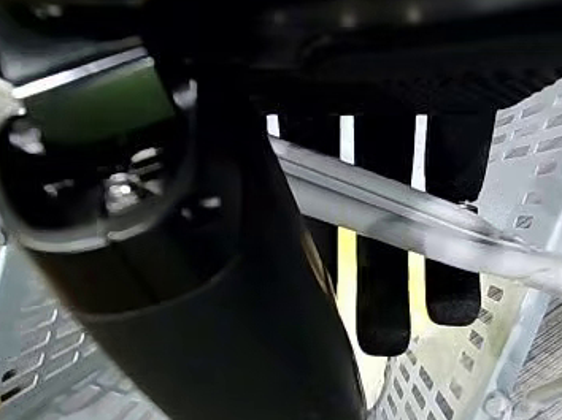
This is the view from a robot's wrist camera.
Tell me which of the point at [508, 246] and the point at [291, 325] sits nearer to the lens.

the point at [291, 325]

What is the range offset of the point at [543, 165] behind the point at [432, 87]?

17 centimetres

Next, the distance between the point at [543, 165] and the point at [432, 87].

20 centimetres

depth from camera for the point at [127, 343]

7 centimetres

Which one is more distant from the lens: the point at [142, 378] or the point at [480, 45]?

the point at [142, 378]

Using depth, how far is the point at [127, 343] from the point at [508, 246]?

9 centimetres

